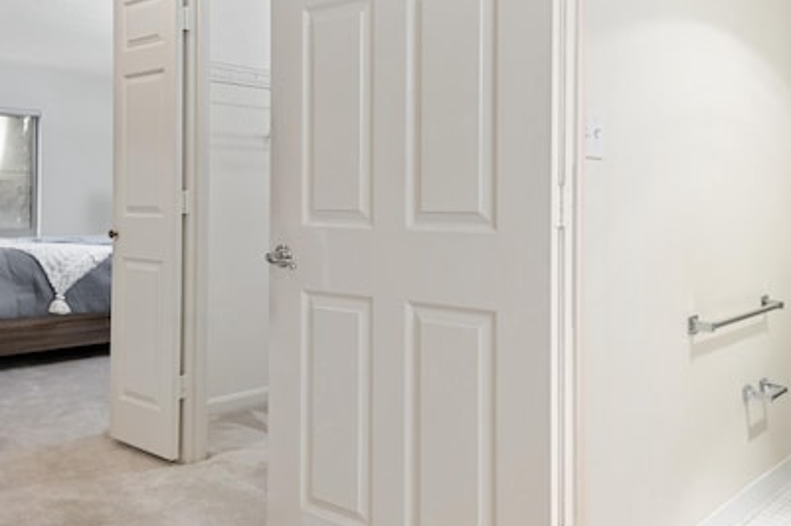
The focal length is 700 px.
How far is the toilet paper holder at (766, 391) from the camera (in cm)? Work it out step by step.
Opposite edges: (743, 388), (788, 391)
True size ≈ 16.0 cm
Apparent size = sqrt((788 - 743)^2 + (391 - 388)^2) = 45 px
Depth = focal length * true size / apparent size = 700 * 16.0 / 45 = 248.9 cm
